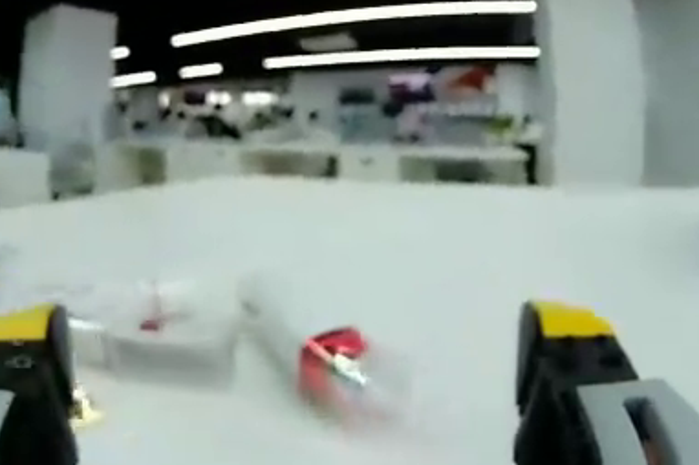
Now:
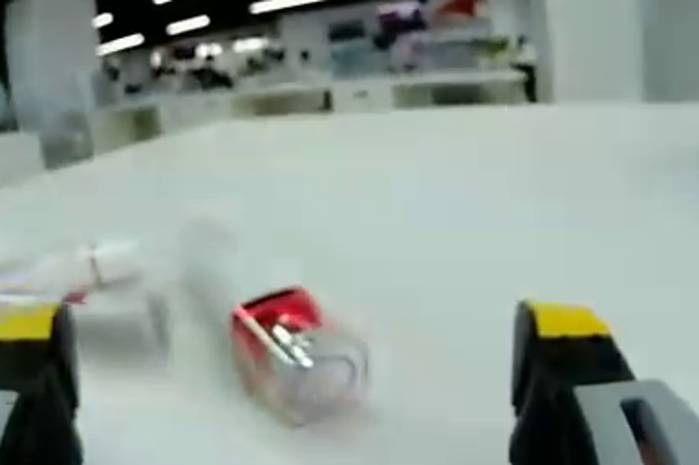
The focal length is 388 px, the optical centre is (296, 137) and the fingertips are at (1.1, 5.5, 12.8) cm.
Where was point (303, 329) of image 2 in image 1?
[358, 356]
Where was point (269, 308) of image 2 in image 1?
[330, 342]
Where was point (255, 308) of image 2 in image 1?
[320, 342]
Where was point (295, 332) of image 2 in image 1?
[352, 358]
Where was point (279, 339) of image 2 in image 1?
[339, 366]
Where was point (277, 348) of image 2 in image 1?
[339, 371]
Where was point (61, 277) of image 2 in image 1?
[119, 306]
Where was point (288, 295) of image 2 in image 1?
[344, 333]
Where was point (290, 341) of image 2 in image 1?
[348, 366]
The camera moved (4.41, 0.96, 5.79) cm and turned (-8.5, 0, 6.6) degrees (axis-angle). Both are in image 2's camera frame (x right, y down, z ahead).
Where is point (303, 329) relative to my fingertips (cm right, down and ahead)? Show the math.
Same point in image 1: (358, 356)
Lens distortion: too large to triangulate
Estimated depth: about 14.6 cm
Right of the camera: about 0.3 cm
Down from the camera: about 7.9 cm
Offset = (right, down, depth) - fingertips = (0.3, 7.9, 14.6) - (1.1, 5.5, 12.8) = (-0.8, 2.4, 1.8) cm
Would closing now pinch that exact spot? no
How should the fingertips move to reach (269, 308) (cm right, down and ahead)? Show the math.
Same point in image 1: (330, 342)
Lens distortion: too large to triangulate
Estimated depth: about 15.5 cm
Right of the camera: about -1.1 cm
Down from the camera: about 7.3 cm
Offset = (right, down, depth) - fingertips = (-1.1, 7.3, 15.5) - (1.1, 5.5, 12.8) = (-2.2, 1.8, 2.7) cm
Would closing now pinch that exact spot? no
